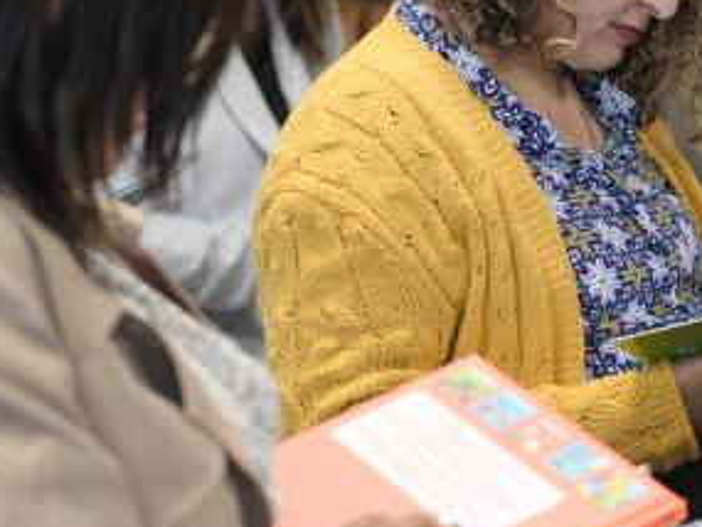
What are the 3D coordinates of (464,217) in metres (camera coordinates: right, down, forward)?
(0.11, -0.04, 2.05)

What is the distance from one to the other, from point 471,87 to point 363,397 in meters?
0.38

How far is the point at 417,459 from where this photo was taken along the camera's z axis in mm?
1623

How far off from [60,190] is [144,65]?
0.09 metres

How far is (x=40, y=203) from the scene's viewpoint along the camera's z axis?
1.24 meters

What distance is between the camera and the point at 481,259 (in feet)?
6.73

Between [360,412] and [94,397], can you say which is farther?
[360,412]

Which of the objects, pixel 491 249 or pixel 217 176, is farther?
pixel 217 176

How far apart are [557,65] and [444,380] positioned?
617 mm

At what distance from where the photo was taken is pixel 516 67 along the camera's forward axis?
221cm

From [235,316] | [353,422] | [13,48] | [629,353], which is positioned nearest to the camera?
[13,48]

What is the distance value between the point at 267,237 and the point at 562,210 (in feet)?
1.03

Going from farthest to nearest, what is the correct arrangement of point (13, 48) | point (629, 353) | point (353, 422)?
point (629, 353), point (353, 422), point (13, 48)

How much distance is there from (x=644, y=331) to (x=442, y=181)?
253mm

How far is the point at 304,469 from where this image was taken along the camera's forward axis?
161 centimetres

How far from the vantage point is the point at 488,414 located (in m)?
1.68

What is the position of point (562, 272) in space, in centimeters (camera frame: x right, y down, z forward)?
(20, 1, 209)

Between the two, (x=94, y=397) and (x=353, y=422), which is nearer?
(x=94, y=397)

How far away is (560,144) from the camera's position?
2189 millimetres

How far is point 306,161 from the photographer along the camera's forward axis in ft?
6.67

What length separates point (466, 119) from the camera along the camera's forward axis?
211cm

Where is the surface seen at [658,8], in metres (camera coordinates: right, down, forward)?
(0.30, -0.25, 2.16)

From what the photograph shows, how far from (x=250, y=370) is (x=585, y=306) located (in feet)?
2.60
